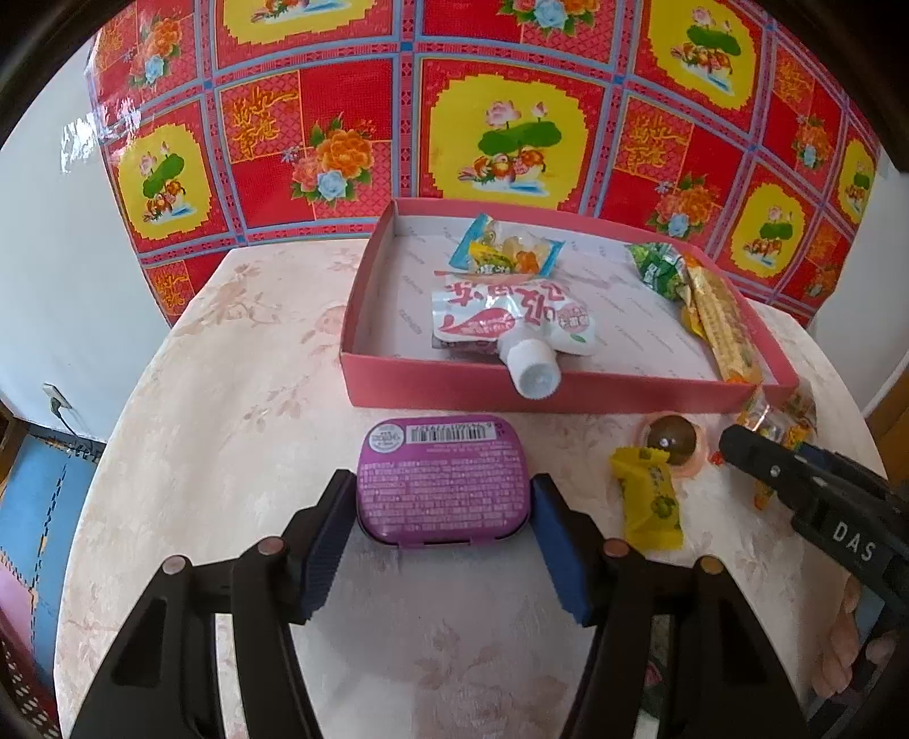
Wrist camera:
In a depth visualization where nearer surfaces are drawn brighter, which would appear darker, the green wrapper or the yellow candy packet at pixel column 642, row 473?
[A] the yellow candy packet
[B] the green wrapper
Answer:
B
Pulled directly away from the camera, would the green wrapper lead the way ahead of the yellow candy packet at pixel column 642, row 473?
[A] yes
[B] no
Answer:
A
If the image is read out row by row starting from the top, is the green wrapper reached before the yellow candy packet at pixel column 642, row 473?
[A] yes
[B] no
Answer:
A
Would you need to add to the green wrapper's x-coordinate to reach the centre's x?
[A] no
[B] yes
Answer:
A
